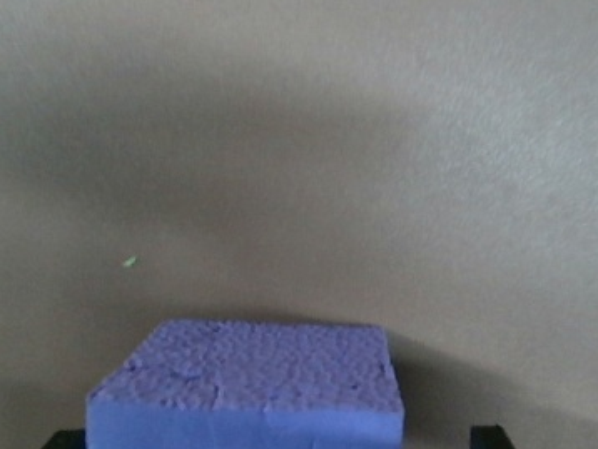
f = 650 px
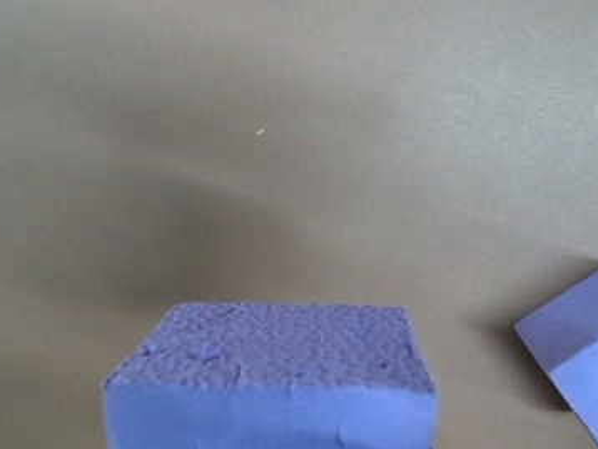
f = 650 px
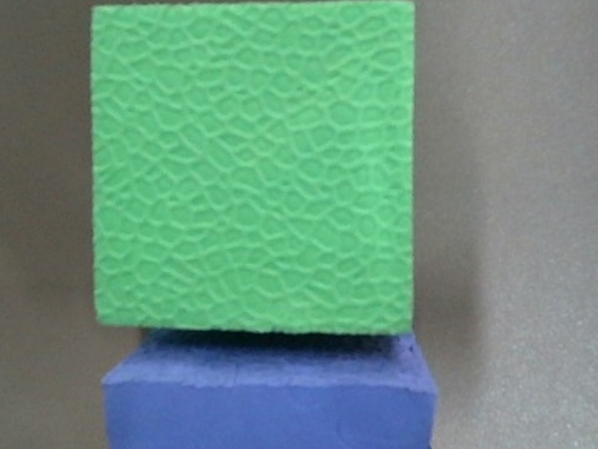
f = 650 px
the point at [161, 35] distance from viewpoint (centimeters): 12.1
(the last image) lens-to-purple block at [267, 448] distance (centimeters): 11.4
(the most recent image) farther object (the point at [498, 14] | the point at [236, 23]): point at [498, 14]
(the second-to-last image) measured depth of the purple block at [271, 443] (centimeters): 11.9
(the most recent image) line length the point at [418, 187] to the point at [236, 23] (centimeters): 7.3
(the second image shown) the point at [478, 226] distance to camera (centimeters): 31.3
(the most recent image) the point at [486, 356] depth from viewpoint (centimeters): 17.1
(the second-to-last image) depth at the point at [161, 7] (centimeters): 30.4
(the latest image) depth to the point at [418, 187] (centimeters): 17.0
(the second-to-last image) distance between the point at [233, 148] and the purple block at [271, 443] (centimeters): 21.2
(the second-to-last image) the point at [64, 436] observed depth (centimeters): 35.3
